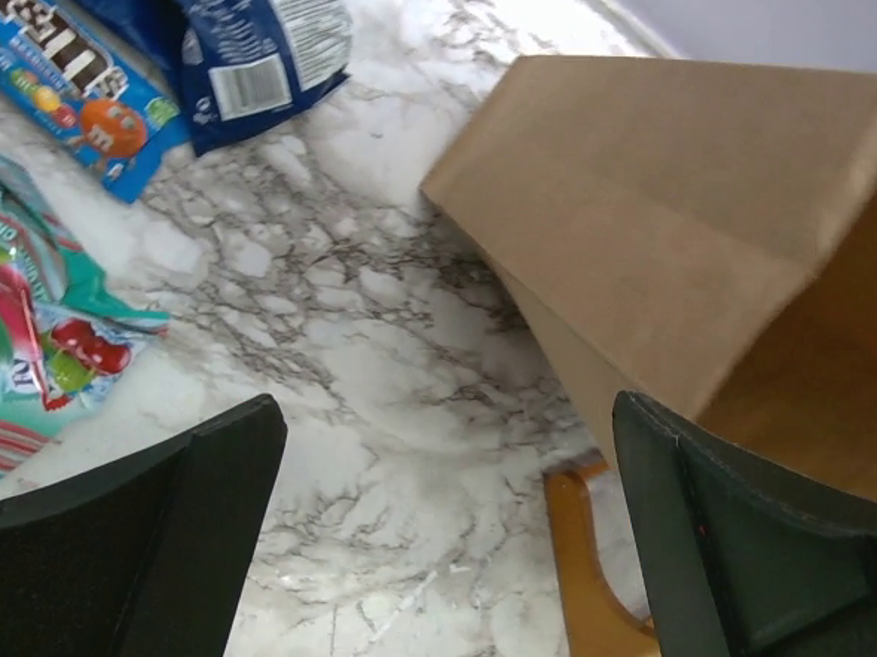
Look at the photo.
If the camera rolled a half turn around its lens axis, which side of the image would the bag @ (712, 238) be on, right or left? Format: JSON
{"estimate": "left"}
If this photo were printed on thin paper, held up to a light and viewed from the back, on which side would the bag @ (712, 238) be: left or right? Format: JSON
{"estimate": "left"}
